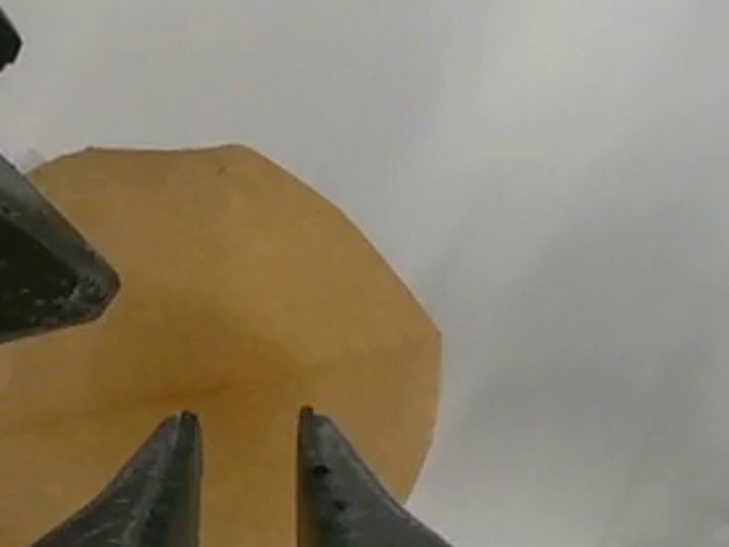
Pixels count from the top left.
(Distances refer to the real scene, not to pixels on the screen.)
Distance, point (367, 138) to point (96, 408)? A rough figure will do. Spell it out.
Twenty-eight centimetres
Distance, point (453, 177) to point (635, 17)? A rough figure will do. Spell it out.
Ten centimetres
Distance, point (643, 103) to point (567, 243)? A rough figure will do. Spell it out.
Seven centimetres
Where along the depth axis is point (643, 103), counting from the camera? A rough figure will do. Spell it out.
Forty-five centimetres
